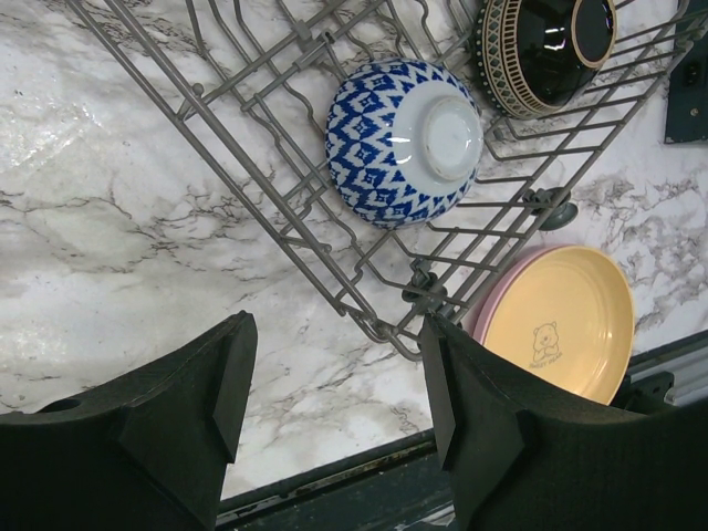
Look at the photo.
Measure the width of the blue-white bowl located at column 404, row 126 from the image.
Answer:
98 mm
